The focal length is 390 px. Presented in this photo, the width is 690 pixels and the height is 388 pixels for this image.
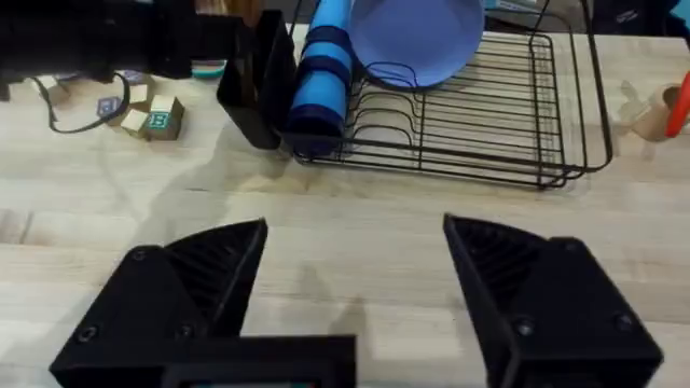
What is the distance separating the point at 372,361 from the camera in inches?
17.65

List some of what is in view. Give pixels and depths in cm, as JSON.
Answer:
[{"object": "rack", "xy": [485, 120], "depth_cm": 58.4}, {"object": "blue plate", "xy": [415, 38], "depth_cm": 55.0}, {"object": "blue roll", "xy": [325, 75], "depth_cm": 51.4}]

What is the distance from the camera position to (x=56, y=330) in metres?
0.466

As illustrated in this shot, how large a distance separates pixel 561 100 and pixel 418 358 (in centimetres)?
43.2

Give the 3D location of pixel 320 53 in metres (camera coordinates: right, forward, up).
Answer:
(-0.038, 0.522, 0.179)

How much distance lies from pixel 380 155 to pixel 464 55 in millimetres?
181

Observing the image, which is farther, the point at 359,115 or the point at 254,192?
the point at 359,115

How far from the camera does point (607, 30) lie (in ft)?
4.508

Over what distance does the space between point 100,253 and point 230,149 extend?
0.214 metres

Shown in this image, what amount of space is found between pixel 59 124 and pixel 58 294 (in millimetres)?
264

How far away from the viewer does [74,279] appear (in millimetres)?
492

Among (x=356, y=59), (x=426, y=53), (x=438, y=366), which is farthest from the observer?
(x=356, y=59)

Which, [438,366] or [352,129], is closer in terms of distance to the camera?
[438,366]

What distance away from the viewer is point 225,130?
0.584m

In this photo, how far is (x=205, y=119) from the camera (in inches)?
23.36

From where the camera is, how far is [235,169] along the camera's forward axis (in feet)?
1.822

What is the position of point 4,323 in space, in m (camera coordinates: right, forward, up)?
(-0.412, 0.471, -0.162)

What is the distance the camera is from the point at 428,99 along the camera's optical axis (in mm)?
602
